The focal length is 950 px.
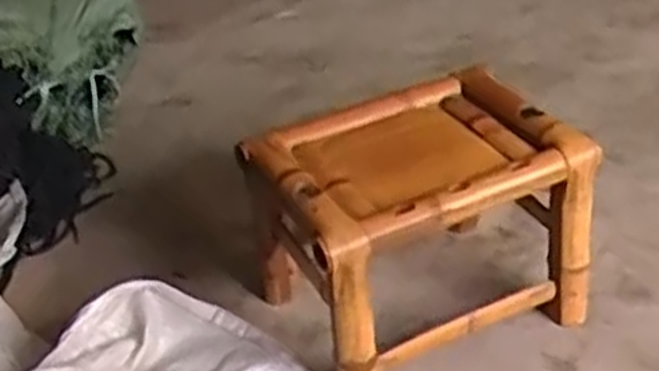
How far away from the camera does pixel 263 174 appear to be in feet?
3.960

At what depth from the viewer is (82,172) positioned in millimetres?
1768

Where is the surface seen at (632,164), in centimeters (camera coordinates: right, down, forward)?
(48.3, -3.3, 152.9)

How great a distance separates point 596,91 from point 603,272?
1.826ft

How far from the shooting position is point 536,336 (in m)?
1.228

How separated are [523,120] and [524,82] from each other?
0.634m

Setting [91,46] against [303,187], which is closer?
[303,187]

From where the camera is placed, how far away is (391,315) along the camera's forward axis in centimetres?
131.6

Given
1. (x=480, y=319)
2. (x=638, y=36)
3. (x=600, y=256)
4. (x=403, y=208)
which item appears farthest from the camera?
(x=638, y=36)

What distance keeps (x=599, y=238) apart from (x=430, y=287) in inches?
10.00

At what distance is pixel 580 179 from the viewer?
3.745 ft

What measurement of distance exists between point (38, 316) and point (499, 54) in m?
1.009

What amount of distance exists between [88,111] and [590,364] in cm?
110.8

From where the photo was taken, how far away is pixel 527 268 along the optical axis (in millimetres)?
1409

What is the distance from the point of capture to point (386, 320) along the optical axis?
130.8 cm

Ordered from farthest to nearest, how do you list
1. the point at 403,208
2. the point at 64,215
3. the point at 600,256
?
1. the point at 64,215
2. the point at 600,256
3. the point at 403,208

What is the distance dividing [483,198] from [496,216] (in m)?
0.317

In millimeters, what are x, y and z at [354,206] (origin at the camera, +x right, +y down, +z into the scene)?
(28, 23, 1076)

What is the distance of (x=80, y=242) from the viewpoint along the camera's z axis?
1625mm

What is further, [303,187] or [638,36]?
[638,36]

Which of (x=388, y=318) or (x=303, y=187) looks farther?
(x=388, y=318)

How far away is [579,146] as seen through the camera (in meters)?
1.130

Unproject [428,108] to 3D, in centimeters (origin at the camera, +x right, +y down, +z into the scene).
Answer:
(13.2, -10.2, 127.0)
